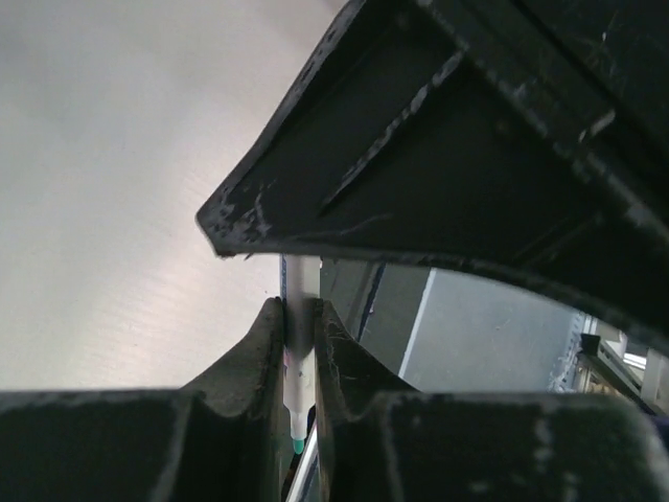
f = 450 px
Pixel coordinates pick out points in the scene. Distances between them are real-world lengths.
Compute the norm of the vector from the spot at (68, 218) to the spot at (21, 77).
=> 6.3 cm
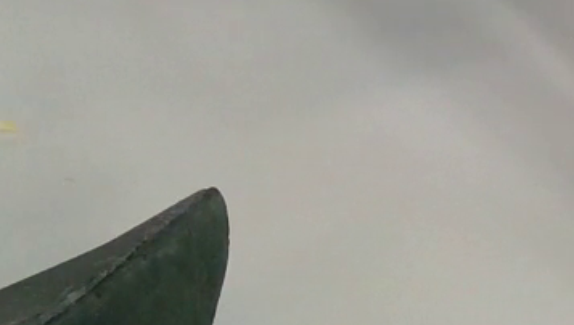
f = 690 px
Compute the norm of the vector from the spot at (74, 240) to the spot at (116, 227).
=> 1.8 cm
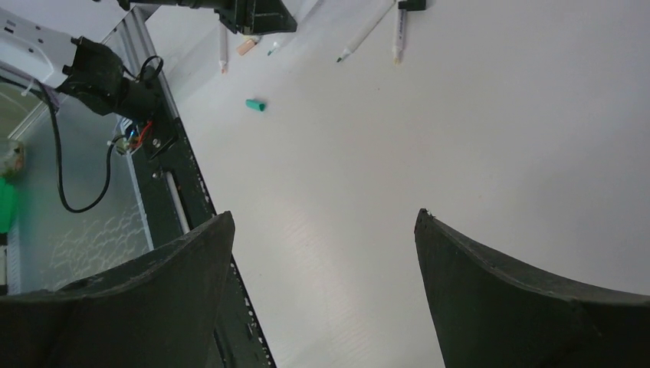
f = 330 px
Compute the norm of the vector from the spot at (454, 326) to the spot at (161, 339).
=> 8.5 cm
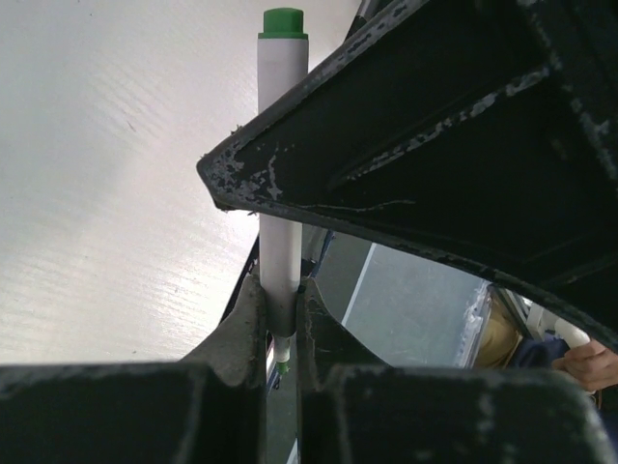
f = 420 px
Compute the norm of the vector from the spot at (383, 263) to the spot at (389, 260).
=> 1.2 cm
